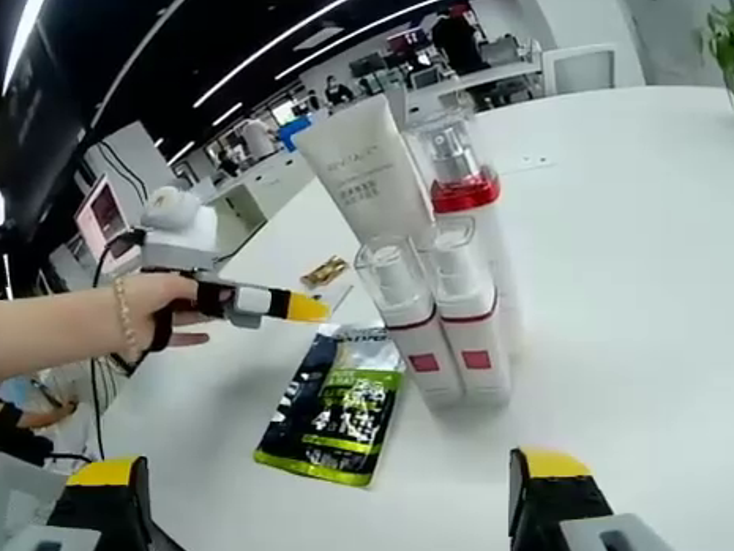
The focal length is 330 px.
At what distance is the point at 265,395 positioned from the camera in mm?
304

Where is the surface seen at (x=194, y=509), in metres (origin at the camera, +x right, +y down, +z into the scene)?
(-0.145, 0.201, 0.207)

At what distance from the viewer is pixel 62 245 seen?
3.198m

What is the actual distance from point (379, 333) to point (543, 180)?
0.324 m

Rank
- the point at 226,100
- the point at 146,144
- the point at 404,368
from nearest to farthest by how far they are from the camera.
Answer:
1. the point at 404,368
2. the point at 146,144
3. the point at 226,100

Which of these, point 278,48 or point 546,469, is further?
point 278,48

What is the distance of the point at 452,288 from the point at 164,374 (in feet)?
1.583

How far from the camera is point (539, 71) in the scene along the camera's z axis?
1.761 meters

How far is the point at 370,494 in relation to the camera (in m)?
0.177

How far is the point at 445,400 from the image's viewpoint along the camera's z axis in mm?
201

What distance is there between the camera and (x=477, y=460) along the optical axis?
0.554ft

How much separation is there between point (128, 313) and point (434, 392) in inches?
9.05

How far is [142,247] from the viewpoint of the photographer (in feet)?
0.798

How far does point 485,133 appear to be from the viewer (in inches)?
28.64

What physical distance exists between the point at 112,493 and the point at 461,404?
0.200 m

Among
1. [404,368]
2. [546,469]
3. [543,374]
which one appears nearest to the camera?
[546,469]

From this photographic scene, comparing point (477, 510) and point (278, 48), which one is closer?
point (477, 510)

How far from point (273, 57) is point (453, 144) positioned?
18.347 feet

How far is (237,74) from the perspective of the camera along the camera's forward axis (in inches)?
168.08

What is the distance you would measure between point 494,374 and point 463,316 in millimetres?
46

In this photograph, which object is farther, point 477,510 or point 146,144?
point 146,144

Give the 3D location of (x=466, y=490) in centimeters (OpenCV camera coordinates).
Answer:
(6.1, 11.9, 15.5)

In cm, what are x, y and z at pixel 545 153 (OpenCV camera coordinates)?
(30.7, -21.2, 48.6)
